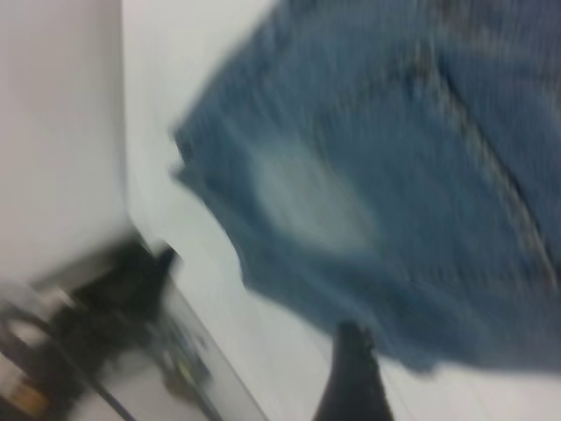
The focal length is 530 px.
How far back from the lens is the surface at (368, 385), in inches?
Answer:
Depth: 3.7 in.
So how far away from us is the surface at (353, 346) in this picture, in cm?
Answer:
Depth: 10.9 cm.
